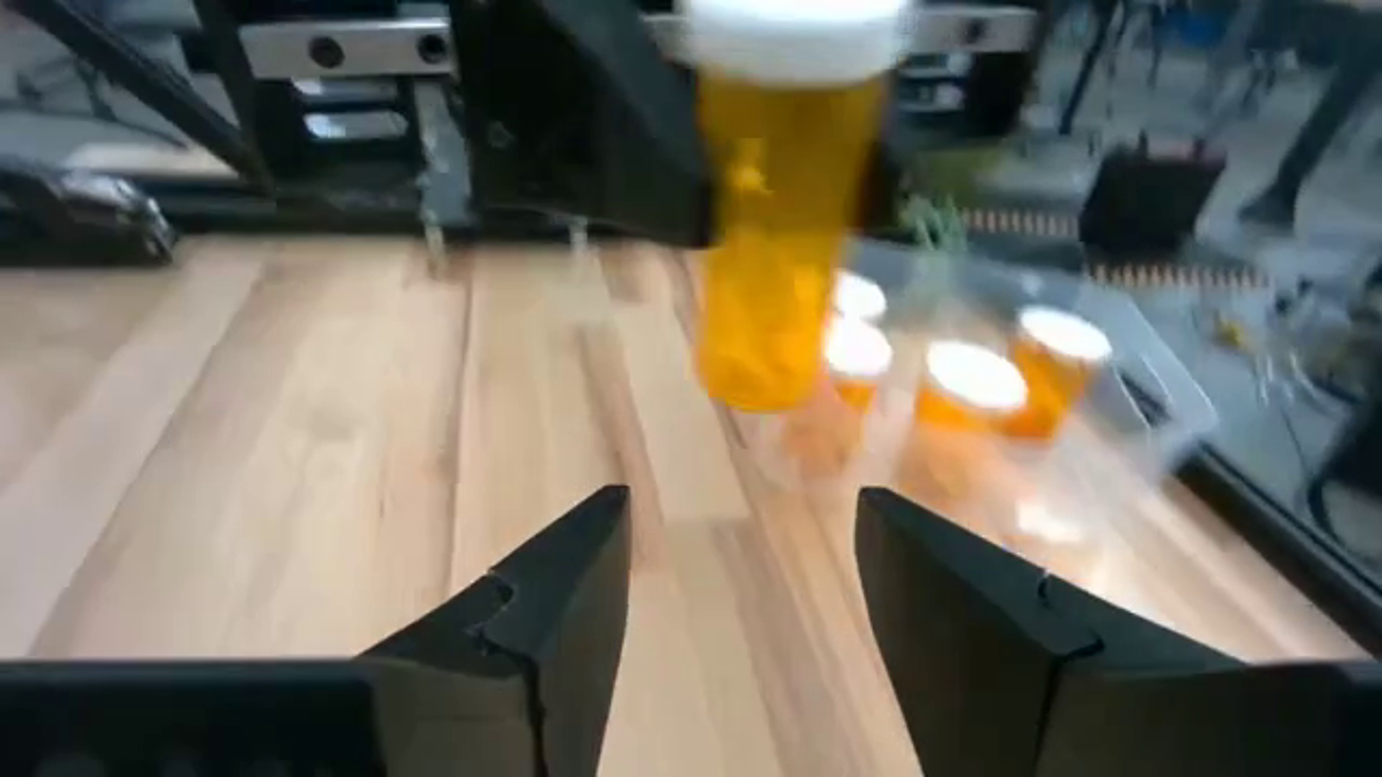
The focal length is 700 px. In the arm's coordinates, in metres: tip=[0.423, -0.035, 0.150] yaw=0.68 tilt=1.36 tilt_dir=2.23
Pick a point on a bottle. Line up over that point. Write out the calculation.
Bottle: at (789, 240)
Spot straight below the gripper: (753, 509)
Gap right in the image ~ 0.000 m
Gap up in the image ~ 0.011 m
Image right, in the arm's axes = (cos(yaw), sin(yaw)) = (cos(0.68), sin(0.68)) = (0.778, 0.629)
Image up, in the arm's axes = (-sin(yaw), cos(yaw)) = (-0.629, 0.778)
Move = gap right * image right + gap up * image up = 0.000 * (0.778, 0.629) + 0.011 * (-0.629, 0.778) = (-0.007, 0.009) m
New position = tip + move = (0.423, -0.035) + (-0.007, 0.009) = (0.416, -0.026) m
Length of the move = sqrt((-0.007)**2 + 0.009**2) = 0.011 m
Lined up before the move (within 0.02 m)? 0.011 < 0.02, so yes
